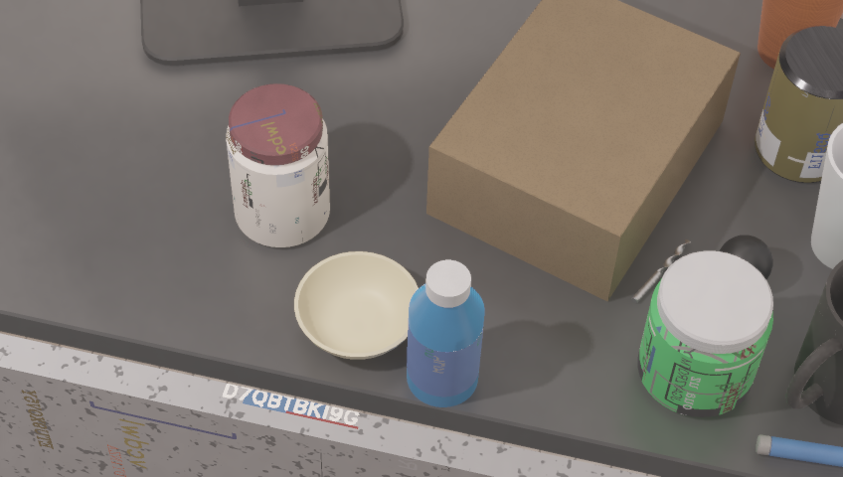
The distance of the mug @ (x=822, y=356) from the jar @ (x=705, y=334) is about 0.08 metres.
Along the camera's viewing axis, pixel (x=69, y=259) is 1.27 metres out.
Pixel (x=633, y=248) sits 1.26 metres from the camera.
The photo places the jar @ (x=705, y=334) at a depth of 1.13 metres.
The box @ (x=580, y=138) sits 1.24 metres from the camera.
